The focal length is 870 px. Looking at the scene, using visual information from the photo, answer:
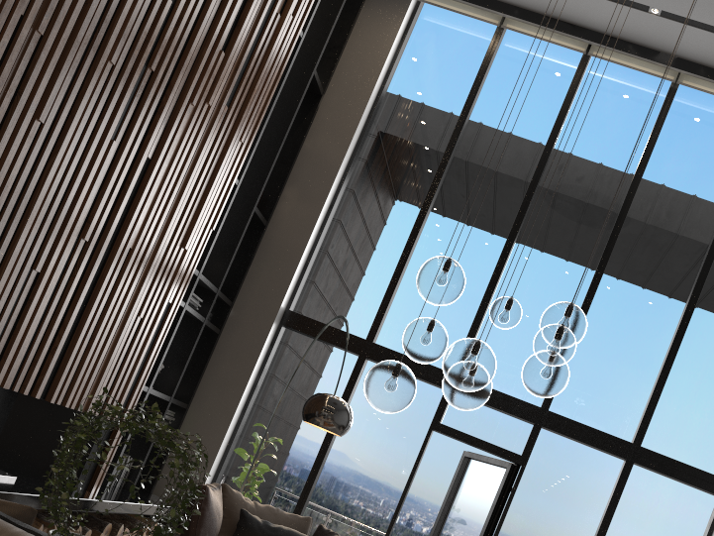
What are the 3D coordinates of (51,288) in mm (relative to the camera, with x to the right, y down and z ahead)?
(-1705, 123, 4935)

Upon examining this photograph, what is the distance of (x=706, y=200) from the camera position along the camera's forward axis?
8075 millimetres

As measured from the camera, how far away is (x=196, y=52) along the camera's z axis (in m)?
5.72

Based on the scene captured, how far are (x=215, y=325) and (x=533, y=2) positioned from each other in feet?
13.7

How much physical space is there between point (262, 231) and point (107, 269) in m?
2.90

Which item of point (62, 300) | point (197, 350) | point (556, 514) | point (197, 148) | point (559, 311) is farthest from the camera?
point (197, 350)

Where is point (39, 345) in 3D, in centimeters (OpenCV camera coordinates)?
(-183, 45, 503)

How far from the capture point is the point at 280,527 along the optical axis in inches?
234

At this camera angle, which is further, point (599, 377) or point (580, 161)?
point (580, 161)

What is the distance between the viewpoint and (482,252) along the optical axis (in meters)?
8.22

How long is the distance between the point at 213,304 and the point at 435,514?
718 inches

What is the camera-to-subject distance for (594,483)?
7.45m

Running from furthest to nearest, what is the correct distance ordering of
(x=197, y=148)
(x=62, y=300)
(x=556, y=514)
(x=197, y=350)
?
1. (x=197, y=350)
2. (x=556, y=514)
3. (x=197, y=148)
4. (x=62, y=300)

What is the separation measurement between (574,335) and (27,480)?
146 inches

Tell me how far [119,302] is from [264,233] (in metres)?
2.71

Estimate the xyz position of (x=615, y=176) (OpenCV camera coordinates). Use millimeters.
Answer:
(2396, -827, 8261)

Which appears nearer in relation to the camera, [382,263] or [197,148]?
[197,148]

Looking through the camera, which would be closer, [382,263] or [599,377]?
[599,377]

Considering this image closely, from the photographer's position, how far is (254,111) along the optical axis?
677 cm

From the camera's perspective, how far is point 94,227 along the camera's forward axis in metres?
5.21

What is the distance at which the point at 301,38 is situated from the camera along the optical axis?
25.1ft

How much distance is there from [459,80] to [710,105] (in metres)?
2.34

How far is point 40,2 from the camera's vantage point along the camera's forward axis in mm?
4225
